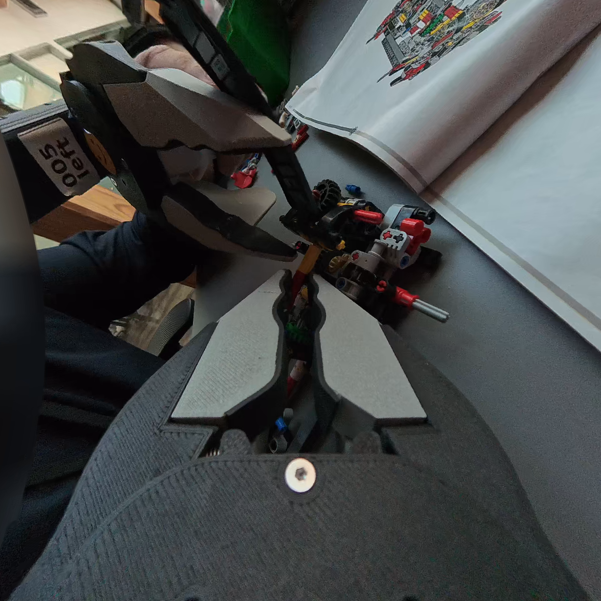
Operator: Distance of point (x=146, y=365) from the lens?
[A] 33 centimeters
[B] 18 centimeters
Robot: A
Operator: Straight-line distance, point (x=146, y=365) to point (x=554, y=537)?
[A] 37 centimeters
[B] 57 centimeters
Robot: A
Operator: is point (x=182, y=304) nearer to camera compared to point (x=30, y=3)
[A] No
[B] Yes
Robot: B
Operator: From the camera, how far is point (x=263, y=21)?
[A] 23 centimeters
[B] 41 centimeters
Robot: B
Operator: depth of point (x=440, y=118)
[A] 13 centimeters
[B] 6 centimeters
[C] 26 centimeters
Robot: A
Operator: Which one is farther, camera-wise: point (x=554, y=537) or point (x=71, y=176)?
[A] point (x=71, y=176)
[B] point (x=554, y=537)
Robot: A
